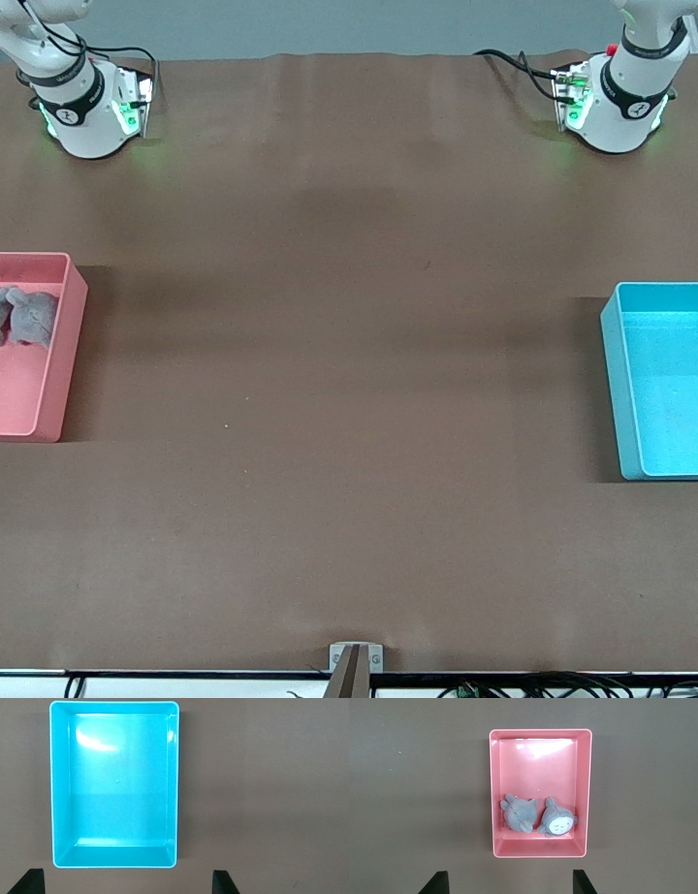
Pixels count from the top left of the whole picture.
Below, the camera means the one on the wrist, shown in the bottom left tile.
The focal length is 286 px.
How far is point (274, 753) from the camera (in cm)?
64.3
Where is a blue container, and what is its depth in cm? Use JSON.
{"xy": [114, 783], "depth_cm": 64.1}
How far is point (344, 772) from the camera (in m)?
0.650
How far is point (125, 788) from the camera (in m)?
0.643
